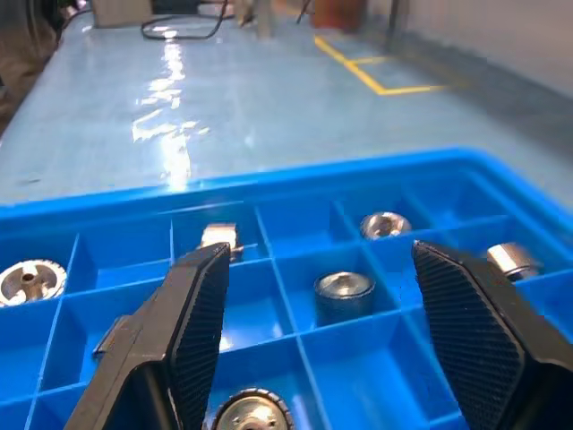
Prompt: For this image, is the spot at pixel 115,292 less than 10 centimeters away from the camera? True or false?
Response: False.

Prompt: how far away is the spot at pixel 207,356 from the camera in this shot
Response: 7.8 centimeters.

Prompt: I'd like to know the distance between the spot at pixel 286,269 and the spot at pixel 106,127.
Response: 31.0 centimeters.

